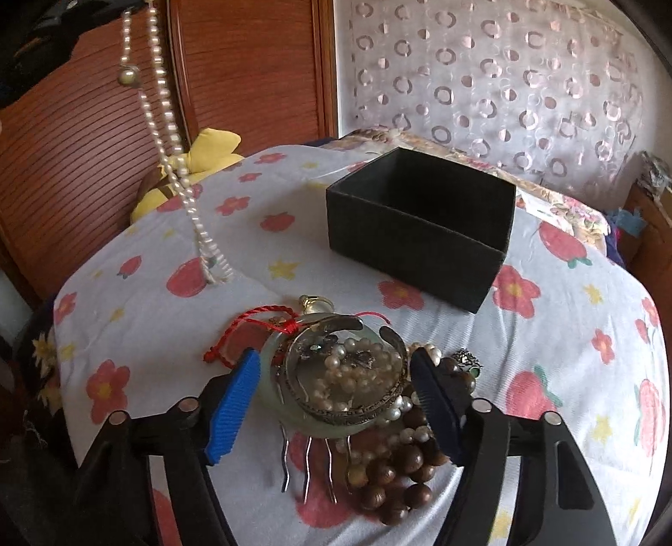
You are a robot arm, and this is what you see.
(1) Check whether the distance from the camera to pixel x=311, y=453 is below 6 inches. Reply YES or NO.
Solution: YES
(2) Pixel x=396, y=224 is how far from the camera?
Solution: about 16.0 centimetres
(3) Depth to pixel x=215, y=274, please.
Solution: about 20.6 centimetres
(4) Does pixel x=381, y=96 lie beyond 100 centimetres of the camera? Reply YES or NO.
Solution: YES
